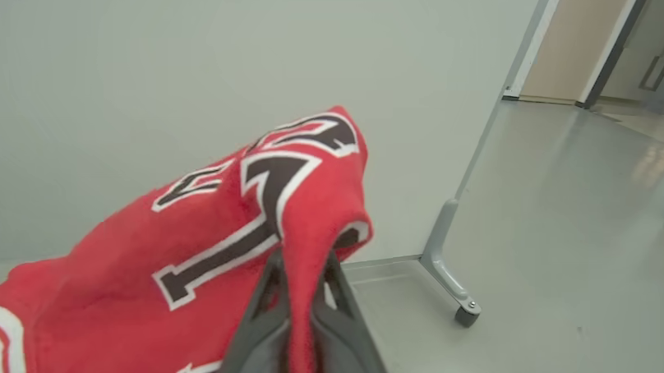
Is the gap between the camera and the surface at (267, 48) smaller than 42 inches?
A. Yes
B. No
A
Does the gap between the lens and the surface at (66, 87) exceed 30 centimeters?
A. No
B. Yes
B
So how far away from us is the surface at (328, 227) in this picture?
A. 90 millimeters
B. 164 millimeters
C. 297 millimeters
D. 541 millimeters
A
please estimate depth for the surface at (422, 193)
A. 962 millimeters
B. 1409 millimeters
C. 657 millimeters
A
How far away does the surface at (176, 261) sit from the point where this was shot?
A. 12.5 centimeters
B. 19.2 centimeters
A
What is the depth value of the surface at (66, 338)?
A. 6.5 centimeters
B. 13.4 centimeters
B
